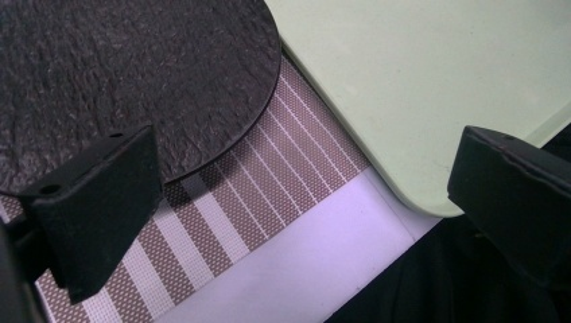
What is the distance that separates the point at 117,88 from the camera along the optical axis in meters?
0.178

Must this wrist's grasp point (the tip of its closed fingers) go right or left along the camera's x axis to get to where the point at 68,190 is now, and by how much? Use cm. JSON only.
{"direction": "left", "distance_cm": 4.6}

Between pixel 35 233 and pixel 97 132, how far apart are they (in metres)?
0.127

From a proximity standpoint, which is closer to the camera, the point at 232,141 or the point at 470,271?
the point at 232,141

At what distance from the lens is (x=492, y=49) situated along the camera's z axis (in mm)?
269

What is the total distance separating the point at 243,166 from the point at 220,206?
1.12 inches

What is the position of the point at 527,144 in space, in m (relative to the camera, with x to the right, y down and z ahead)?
(0.062, -0.004, 0.074)

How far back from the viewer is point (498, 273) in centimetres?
20.8

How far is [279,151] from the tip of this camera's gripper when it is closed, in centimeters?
8.1

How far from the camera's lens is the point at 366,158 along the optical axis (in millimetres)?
199

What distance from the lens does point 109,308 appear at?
0.452 feet

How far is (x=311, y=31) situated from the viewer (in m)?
0.234

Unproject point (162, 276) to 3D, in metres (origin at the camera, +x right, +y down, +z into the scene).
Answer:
(-0.063, 0.058, 0.147)

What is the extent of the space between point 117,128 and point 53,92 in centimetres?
4.7

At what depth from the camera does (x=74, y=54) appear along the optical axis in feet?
0.599

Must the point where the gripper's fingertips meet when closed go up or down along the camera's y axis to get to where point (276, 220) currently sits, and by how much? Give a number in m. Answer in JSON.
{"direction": "down", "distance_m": 0.039}

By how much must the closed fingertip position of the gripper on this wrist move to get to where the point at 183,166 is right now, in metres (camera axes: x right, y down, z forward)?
(-0.057, 0.007, 0.044)

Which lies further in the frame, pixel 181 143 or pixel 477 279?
pixel 477 279

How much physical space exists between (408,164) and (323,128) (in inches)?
2.48

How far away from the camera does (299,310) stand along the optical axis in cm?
15.3

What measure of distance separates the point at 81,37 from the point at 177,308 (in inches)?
7.04

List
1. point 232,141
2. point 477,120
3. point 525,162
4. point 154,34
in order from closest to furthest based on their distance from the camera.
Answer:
point 525,162
point 232,141
point 154,34
point 477,120

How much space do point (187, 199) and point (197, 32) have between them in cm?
11.7

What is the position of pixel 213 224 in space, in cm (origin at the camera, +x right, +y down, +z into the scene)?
(-4.0, 3.5, 16.3)

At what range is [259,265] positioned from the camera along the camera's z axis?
15.8 centimetres

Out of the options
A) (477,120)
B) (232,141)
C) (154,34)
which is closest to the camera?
(232,141)

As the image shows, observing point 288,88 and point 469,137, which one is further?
point 288,88
